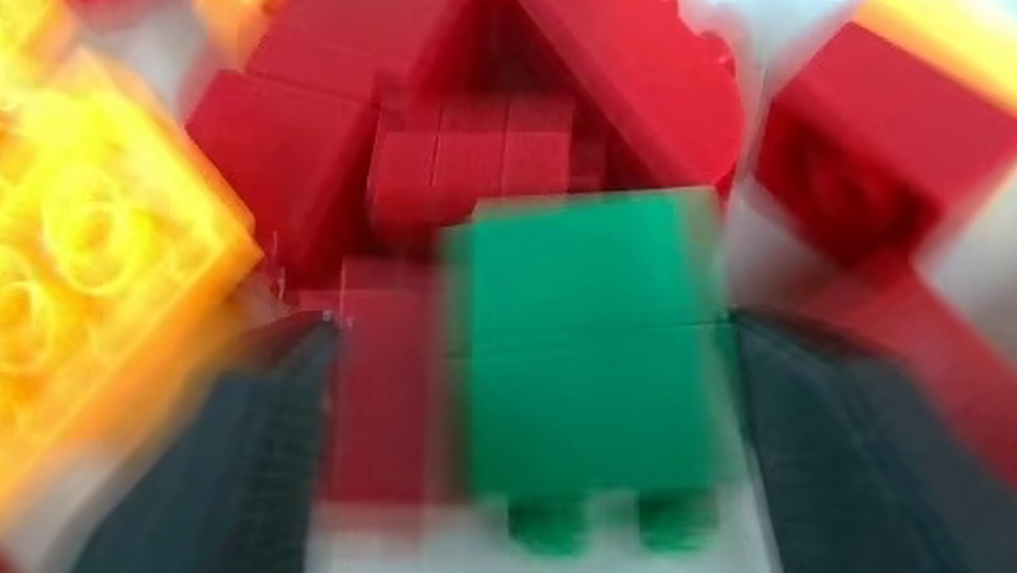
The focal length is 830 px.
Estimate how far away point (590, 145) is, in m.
0.118
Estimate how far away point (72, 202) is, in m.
0.113
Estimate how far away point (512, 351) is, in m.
0.098
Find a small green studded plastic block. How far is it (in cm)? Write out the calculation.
Pixel: (586, 301)
Edges: (577, 200), (602, 493)
Size in the image = sqrt((602 - 577)^2 + (493 - 200)^2) = 294 px
True size: about 3.6 cm
Distance = focal length * true size / size in the image = 830 * 3.6 / 294 = 10.2 cm
